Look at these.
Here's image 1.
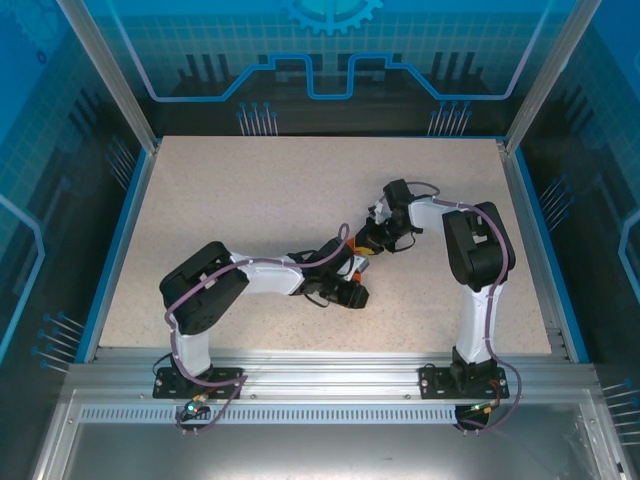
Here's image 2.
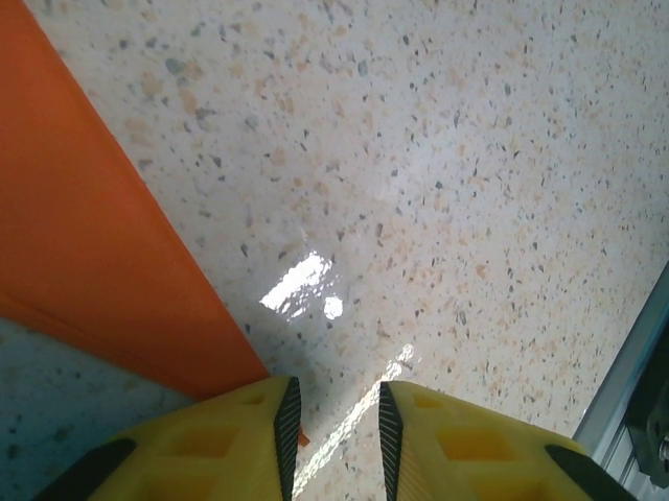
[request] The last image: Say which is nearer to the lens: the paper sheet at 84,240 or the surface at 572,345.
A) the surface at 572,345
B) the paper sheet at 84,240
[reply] B)
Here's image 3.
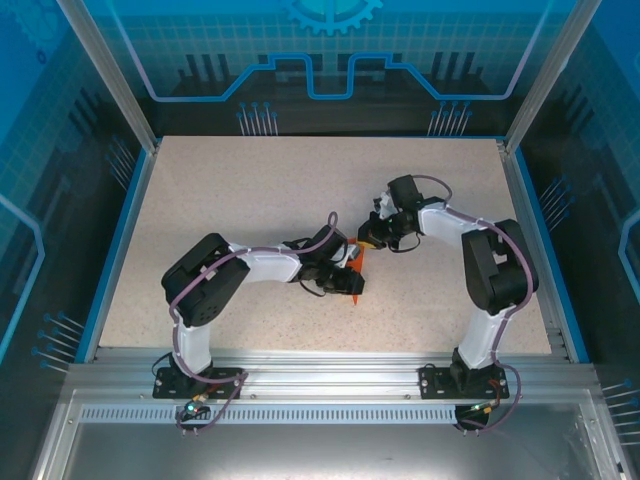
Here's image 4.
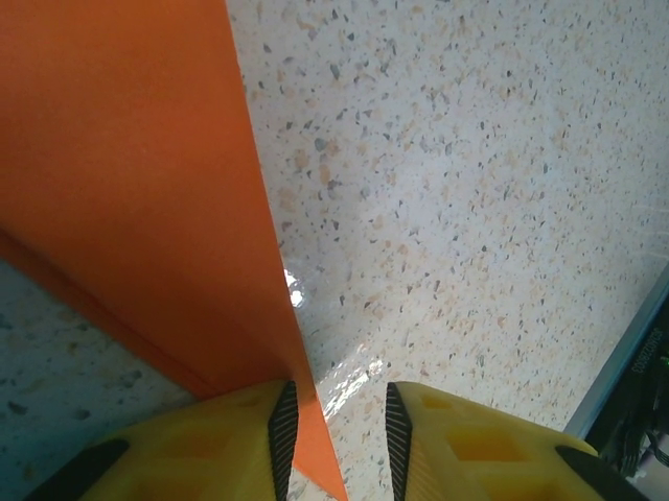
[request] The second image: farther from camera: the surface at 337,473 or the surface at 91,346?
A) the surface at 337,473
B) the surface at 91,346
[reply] A)
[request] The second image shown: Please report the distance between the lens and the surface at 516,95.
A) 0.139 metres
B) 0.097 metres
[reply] A)
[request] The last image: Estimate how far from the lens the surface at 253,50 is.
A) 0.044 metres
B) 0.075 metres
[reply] B)
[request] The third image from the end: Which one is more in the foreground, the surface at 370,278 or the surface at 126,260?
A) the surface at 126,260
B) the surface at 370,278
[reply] A)
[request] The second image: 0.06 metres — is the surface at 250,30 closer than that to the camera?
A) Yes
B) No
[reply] B)
